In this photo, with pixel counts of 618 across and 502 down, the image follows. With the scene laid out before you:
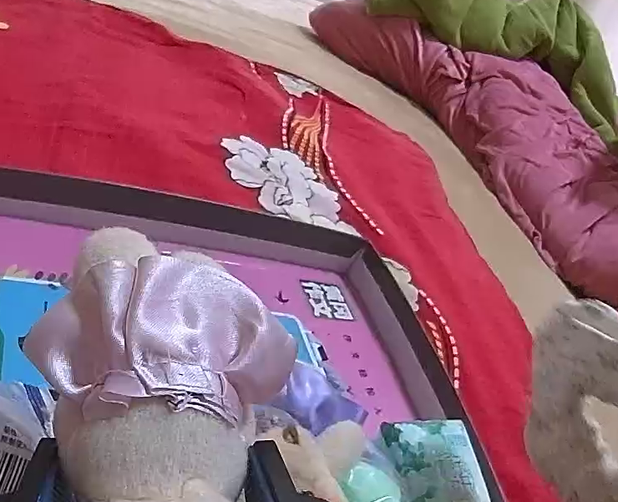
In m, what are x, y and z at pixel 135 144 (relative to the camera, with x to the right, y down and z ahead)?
(-0.120, -0.078, 0.350)

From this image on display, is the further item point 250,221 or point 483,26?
point 483,26

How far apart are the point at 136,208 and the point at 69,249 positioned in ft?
0.150

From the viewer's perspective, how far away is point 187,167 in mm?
360

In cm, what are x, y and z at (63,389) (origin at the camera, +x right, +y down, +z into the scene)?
(-4.9, 2.8, 9.4)

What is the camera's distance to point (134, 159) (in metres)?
0.337

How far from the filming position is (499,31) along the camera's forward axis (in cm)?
97.0

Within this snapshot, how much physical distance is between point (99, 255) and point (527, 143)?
880 millimetres

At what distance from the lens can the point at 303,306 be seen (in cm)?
31.1

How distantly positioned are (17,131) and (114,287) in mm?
259

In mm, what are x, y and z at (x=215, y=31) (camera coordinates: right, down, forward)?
(-121, -331, 716)

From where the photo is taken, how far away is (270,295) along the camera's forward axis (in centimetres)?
30.3

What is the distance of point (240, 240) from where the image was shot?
1.035ft

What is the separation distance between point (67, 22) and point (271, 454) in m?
0.488

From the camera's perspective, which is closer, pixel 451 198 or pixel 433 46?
pixel 451 198

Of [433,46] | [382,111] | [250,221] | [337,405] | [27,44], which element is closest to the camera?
[337,405]

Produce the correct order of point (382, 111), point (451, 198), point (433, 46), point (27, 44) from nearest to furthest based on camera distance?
point (27, 44) → point (451, 198) → point (382, 111) → point (433, 46)

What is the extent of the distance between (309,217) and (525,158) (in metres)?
0.598

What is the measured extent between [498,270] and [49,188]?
1.577 ft

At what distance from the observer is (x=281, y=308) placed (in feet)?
0.983

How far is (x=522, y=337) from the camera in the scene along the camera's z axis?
44.8cm

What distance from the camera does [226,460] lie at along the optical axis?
0.097 meters
